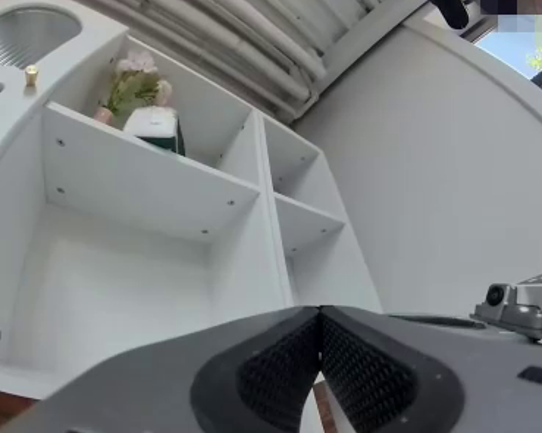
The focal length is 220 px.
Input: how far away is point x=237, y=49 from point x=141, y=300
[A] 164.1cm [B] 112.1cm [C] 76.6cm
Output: B
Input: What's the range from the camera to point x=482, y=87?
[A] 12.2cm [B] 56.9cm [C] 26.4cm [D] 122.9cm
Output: B
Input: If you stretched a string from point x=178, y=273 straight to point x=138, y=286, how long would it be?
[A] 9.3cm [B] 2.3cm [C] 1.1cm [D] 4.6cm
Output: A
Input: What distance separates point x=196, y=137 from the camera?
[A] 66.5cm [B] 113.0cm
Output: A
